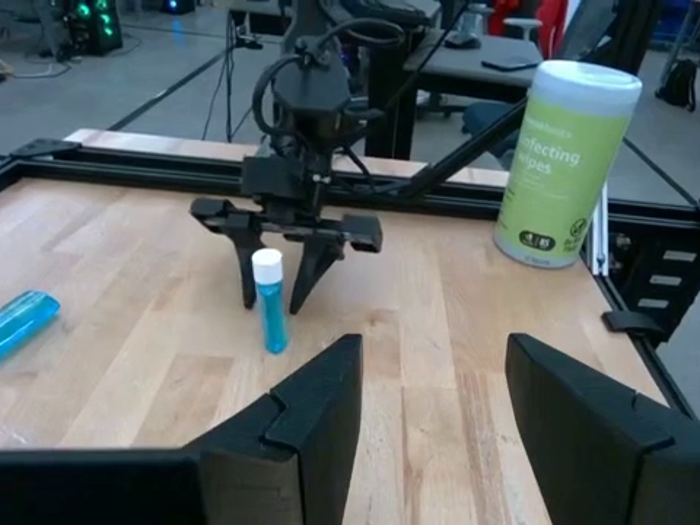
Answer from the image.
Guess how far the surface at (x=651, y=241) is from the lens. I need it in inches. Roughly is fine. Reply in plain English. Roughly 25 inches.
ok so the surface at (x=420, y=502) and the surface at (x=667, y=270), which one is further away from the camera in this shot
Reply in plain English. The surface at (x=667, y=270) lies farther out.
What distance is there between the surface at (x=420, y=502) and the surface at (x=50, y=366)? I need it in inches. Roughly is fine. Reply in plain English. I'd say 12 inches.
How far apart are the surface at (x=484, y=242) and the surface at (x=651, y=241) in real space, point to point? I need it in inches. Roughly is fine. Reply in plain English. Roughly 10 inches in a straight line.
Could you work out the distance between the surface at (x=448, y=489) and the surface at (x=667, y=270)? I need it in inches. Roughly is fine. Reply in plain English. Close to 21 inches.
